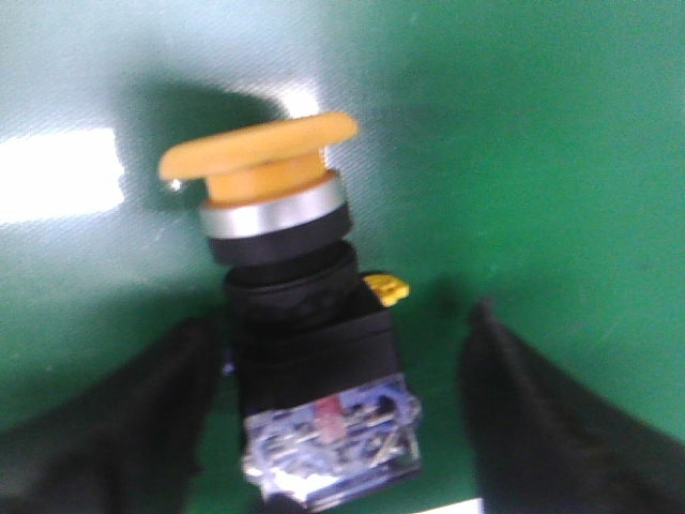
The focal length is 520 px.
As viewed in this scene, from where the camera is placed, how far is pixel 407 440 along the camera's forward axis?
0.12 metres

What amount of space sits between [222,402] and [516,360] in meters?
0.07

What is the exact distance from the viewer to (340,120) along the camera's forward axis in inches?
4.03

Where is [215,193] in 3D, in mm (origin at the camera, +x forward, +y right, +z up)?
(105, -26, 8)

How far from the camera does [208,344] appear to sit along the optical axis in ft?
0.35

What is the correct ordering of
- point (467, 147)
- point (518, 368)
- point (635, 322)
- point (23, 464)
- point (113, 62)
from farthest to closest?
1. point (635, 322)
2. point (467, 147)
3. point (113, 62)
4. point (518, 368)
5. point (23, 464)

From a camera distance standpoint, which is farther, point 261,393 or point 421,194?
point 421,194

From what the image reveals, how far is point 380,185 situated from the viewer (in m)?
0.13

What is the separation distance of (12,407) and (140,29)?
91 mm

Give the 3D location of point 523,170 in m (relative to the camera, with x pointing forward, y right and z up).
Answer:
(0.141, 0.048, 0.017)

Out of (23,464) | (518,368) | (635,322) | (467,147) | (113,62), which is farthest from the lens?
(635,322)

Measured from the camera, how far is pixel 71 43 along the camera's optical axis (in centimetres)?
11.4

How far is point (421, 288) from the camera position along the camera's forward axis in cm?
14.0

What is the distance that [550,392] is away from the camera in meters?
0.08

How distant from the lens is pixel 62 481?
0.222ft

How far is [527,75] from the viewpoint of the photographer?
0.450ft

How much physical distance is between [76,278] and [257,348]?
4.9 centimetres

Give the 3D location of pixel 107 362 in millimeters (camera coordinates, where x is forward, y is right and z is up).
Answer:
(126, -56, -31)

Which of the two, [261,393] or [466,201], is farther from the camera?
[466,201]

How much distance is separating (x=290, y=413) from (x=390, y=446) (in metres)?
0.02

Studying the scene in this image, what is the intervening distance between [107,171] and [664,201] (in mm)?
149

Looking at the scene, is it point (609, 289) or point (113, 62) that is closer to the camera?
point (113, 62)

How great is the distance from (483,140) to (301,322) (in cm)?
6.9
